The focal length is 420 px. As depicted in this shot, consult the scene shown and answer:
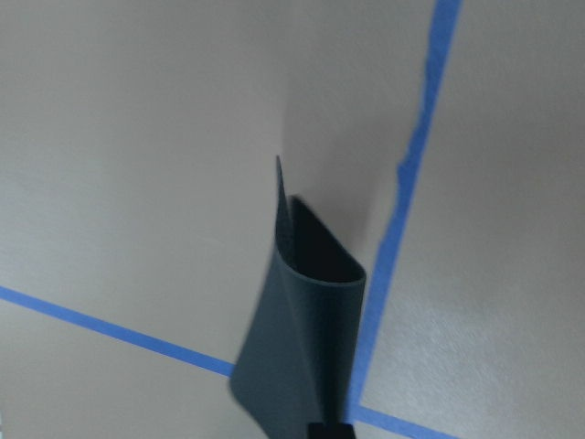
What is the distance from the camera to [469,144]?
20.1 cm

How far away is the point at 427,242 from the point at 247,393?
0.150 metres

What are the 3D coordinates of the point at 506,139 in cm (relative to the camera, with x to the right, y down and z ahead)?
(9.9, -3.6, 19.6)

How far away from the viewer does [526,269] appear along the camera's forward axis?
0.678 ft

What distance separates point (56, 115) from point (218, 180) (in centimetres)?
11.7

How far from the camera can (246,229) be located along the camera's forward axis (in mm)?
246

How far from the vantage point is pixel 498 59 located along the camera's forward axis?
0.619 feet

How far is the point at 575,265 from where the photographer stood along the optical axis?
20.0 centimetres

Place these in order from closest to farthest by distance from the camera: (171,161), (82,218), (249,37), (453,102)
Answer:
(453,102), (249,37), (171,161), (82,218)

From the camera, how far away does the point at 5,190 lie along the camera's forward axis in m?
0.293

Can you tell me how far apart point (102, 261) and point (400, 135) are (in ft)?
0.680

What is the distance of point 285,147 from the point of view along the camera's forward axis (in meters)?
0.227

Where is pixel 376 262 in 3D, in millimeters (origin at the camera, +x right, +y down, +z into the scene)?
(45, 24, 227)

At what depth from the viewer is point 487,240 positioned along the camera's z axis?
20.9cm

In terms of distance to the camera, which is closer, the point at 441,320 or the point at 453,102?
the point at 453,102

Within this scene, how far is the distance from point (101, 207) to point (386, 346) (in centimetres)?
19.5

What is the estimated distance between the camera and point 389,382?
0.237 meters

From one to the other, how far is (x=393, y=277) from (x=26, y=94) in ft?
0.832

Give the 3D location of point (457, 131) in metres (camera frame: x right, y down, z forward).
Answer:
(0.078, -0.041, 0.201)

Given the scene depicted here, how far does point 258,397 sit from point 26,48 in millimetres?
261

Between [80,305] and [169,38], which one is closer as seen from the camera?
[169,38]

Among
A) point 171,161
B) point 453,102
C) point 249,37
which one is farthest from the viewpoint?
point 171,161

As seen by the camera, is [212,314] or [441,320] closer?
[441,320]
